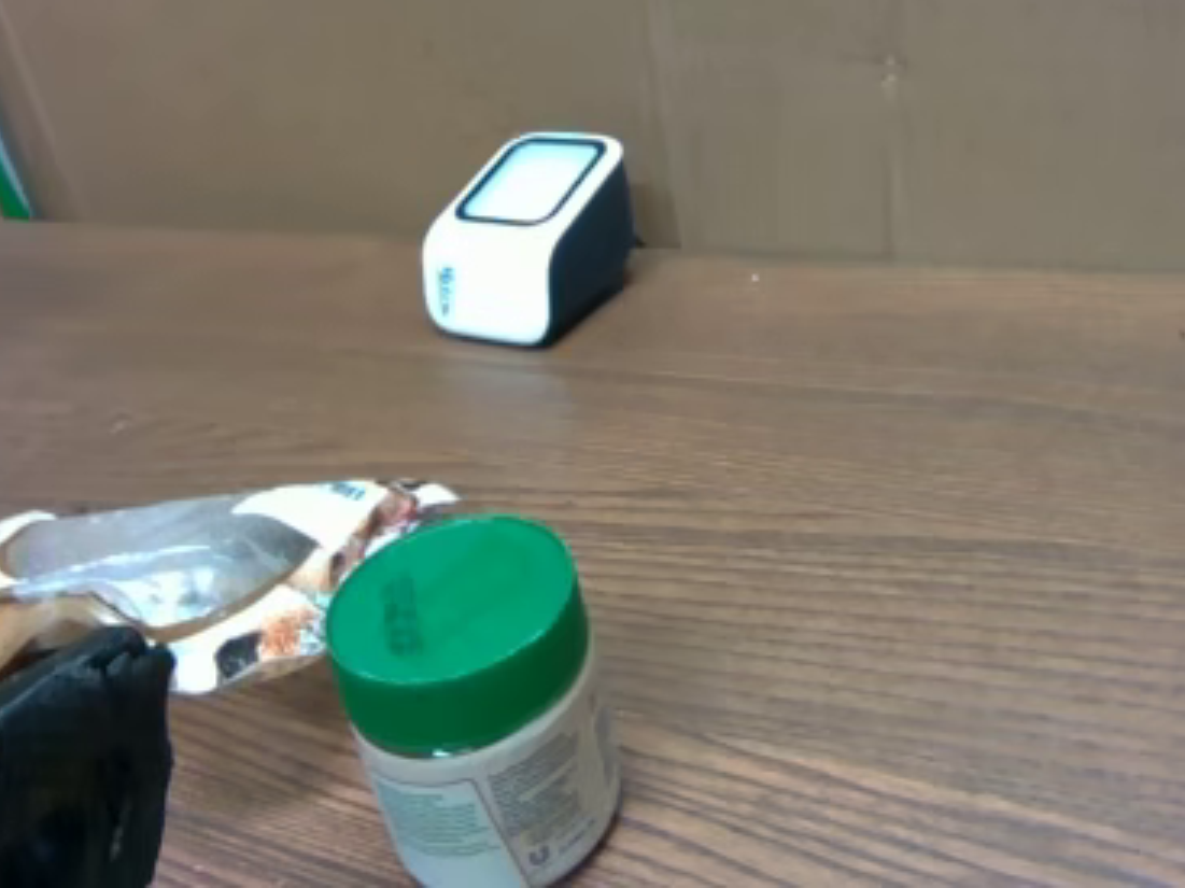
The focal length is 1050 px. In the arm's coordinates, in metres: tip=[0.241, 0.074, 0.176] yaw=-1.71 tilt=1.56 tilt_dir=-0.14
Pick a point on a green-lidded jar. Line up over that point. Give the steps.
Green-lidded jar: pixel (456, 624)
Spot straight below the gripper: below the picture
Offset right in the picture ≈ -0.078 m
Offset up in the picture ≈ 0.132 m
Picture right, in the arm's axes = (cos(yaw), sin(yaw)) = (cos(-1.71), sin(-1.71)) = (-0.139, -0.990)
Picture up, in the arm's axes = (-sin(yaw), cos(yaw)) = (0.990, -0.139)
Move = offset right * picture right + offset up * picture up = -0.078 * (-0.139, -0.990) + 0.132 * (0.990, -0.139) = (0.142, 0.059) m
New position = tip + move = (0.241, 0.074) + (0.142, 0.059) = (0.383, 0.133) m
Distance to move = sqrt(0.142^2 + 0.059^2) = 0.154 m
Lined up to begin with (within 0.02 m)? 0.154 >= 0.02, so no
